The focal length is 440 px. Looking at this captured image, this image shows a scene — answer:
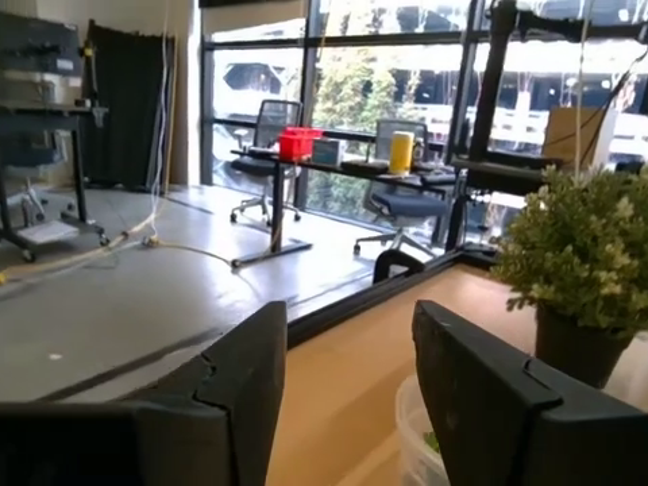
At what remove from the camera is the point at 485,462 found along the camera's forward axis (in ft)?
0.233

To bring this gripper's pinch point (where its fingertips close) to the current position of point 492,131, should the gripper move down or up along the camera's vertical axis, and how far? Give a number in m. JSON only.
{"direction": "up", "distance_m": 0.305}

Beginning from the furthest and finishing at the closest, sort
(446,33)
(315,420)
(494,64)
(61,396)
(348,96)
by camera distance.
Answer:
(348,96) > (446,33) > (61,396) > (494,64) > (315,420)

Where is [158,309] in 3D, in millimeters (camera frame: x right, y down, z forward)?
(-874, 353, 2277)

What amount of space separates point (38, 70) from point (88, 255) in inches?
46.33

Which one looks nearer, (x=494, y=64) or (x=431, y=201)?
(x=494, y=64)

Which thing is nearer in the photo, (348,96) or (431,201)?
(431,201)

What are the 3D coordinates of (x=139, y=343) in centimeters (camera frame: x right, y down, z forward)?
(-83.7, 45.7, 195.2)

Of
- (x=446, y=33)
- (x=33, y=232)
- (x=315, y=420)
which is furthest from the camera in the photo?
(x=446, y=33)

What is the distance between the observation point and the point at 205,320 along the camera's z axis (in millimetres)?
2217

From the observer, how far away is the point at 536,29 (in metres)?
1.074

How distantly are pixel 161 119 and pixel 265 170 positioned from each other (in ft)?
4.483

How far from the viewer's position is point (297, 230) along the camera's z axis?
3.830 meters

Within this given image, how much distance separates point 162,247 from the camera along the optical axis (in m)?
3.150

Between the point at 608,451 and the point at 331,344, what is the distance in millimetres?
445

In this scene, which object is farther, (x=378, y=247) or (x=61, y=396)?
(x=378, y=247)

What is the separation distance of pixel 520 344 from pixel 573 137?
78.0 cm

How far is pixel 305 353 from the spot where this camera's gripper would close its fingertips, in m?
0.364

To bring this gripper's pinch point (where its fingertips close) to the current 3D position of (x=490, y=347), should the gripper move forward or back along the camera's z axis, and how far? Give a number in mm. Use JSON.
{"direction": "back", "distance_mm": 31}

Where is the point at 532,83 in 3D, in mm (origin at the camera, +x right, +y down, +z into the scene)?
(1393, -1069, 2944)

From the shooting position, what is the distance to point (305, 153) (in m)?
2.518

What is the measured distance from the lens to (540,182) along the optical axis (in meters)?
1.013

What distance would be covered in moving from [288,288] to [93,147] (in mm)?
2989

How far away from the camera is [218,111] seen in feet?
15.451

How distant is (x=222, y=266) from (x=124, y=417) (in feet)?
9.721

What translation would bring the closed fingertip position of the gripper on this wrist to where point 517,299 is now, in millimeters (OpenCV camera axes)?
(176, 33, 307)

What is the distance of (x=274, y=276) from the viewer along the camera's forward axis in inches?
112.28
